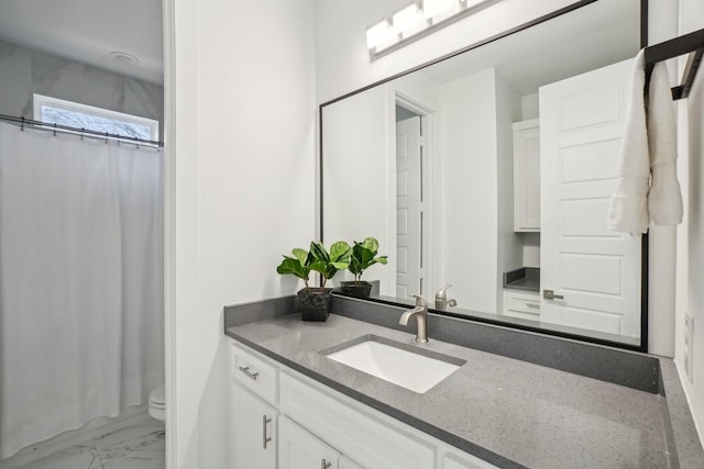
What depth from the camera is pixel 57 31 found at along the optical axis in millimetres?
2037

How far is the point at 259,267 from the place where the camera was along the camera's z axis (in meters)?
1.60

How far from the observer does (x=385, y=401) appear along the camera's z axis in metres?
0.82

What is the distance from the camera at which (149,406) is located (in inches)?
86.9

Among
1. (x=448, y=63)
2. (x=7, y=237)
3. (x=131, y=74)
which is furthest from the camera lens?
(x=131, y=74)

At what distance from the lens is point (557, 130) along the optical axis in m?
1.05

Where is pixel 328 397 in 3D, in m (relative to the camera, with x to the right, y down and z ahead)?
(-0.07, 0.47, 0.98)

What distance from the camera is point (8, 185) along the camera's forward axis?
185 centimetres

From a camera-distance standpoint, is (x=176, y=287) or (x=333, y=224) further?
(x=333, y=224)

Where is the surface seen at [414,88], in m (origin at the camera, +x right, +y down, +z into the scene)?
(0.27, -0.63, 1.44)

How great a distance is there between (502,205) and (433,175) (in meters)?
0.31

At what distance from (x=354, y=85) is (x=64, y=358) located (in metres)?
2.31

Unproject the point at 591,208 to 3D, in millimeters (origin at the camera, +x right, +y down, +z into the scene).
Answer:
(703, -78, 992)

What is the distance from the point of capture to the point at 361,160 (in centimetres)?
169

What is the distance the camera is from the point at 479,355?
113 cm

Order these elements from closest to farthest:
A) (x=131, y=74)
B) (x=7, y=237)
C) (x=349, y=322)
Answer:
(x=349, y=322) < (x=7, y=237) < (x=131, y=74)

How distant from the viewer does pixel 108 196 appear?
2176 millimetres

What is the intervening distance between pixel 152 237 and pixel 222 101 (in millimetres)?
1374

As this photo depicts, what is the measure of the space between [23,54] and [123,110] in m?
0.59

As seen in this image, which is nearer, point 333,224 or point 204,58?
point 204,58

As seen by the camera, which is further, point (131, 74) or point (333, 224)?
point (131, 74)

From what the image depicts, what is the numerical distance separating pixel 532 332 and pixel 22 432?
104 inches

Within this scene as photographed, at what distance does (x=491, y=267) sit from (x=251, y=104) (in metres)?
1.27
